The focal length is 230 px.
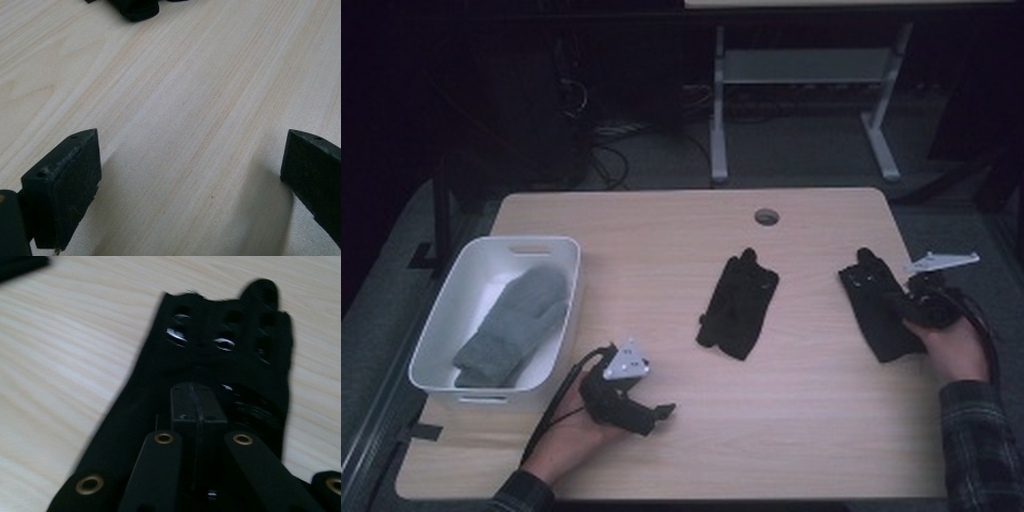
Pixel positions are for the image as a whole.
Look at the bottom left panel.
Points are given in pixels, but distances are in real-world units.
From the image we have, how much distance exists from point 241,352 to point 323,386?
0.066 metres

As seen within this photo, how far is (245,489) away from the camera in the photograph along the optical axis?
0.184 ft

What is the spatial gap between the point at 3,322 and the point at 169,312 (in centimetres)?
12.0

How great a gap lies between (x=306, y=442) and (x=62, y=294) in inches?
7.89

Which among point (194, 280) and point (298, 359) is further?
point (194, 280)

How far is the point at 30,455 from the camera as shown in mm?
126

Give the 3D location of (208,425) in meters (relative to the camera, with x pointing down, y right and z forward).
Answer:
(0.014, 0.012, 0.077)

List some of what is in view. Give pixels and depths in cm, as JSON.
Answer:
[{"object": "glove", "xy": [223, 352], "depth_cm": 13.6}]

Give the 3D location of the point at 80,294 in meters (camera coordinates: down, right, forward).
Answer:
(-0.071, -0.071, 0.180)

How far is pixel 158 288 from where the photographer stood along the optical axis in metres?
0.187

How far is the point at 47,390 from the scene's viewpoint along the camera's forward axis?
144 mm

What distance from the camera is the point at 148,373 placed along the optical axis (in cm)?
13.4

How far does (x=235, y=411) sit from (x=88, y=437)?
0.274 ft

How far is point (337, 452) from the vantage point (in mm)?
137

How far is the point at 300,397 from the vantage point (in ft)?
0.497

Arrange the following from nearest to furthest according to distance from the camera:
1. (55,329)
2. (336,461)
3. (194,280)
(336,461) < (55,329) < (194,280)

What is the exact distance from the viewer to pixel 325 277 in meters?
0.204

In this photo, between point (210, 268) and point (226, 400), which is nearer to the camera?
point (226, 400)
